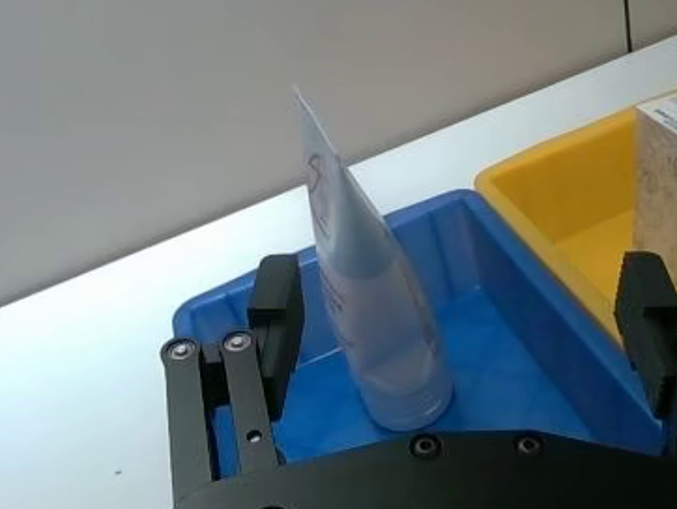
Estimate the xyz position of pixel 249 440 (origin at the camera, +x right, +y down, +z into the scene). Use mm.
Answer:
(-16, 35, 145)

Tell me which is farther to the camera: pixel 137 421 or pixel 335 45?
pixel 335 45

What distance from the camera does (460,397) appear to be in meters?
0.364

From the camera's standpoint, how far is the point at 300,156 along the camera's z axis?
567 mm

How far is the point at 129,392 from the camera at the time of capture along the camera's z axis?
1.453ft

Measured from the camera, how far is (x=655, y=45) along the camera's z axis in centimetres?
64.3

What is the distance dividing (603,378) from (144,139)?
1.164 feet

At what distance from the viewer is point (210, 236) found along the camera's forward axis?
54.0 centimetres

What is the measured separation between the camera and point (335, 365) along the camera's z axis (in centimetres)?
42.4

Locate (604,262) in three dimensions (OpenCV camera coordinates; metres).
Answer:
(0.156, 0.005, 0.420)

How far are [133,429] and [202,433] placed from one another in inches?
11.59

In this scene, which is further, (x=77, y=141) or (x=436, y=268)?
(x=77, y=141)

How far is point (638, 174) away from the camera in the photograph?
385 millimetres

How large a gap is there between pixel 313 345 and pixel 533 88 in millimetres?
327

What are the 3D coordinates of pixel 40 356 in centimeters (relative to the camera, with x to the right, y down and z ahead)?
(-18.1, 6.1, 48.3)

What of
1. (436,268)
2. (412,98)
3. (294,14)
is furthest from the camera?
(412,98)

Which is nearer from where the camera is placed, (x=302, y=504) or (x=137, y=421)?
(x=302, y=504)

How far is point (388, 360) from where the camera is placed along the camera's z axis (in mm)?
306

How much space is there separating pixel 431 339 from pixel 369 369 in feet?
0.096

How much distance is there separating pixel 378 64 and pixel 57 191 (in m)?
0.239

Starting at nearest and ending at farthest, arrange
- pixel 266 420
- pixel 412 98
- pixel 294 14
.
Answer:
1. pixel 266 420
2. pixel 294 14
3. pixel 412 98

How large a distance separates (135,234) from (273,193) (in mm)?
104

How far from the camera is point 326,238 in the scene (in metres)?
0.279
